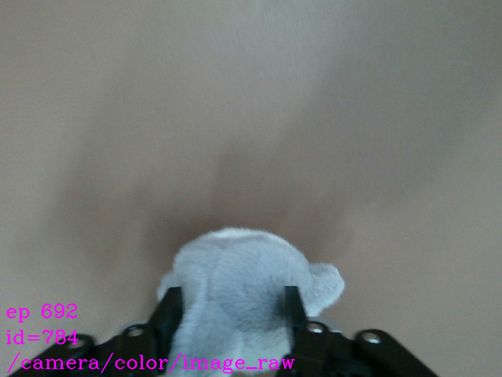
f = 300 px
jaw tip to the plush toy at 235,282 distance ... 1.7 centimetres
